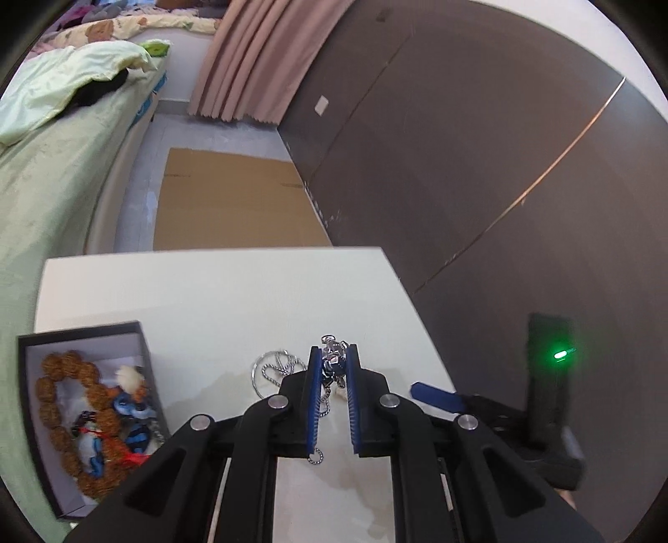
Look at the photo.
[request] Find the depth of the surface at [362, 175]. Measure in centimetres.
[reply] Roughly 92cm.
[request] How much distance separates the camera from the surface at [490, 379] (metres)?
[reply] Roughly 0.57m from the viewpoint.
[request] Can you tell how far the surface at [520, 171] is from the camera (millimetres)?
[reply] Estimated at 466mm.
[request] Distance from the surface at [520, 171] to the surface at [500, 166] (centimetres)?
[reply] Around 6cm.
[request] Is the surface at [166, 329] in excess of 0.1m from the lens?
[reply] Yes.
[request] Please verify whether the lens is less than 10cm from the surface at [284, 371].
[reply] No.
